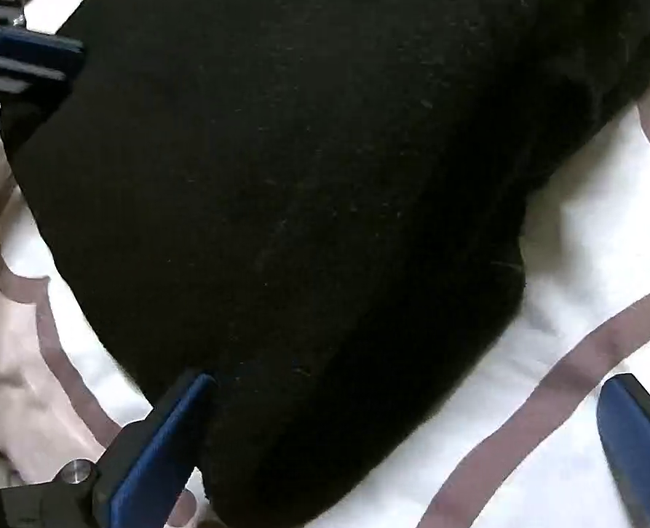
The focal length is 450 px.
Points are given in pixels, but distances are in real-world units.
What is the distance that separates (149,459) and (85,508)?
2.1 cm

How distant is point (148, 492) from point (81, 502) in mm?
17

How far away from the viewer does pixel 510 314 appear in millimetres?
120

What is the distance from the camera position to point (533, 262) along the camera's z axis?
124 millimetres

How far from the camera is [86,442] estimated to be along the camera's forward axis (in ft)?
0.495

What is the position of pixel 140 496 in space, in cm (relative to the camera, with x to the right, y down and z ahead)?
(-3.9, 4.6, 7.7)

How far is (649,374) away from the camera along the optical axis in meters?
0.104

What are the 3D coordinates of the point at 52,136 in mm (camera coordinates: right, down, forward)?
(-141, -60, 190)

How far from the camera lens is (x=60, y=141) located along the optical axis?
0.187 metres

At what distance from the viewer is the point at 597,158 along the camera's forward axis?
131 mm

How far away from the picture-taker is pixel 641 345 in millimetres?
107

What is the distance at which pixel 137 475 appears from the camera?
0.078 m

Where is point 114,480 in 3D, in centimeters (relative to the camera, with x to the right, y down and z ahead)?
(-4.3, 4.2, 7.4)

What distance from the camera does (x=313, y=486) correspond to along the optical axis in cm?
11.3
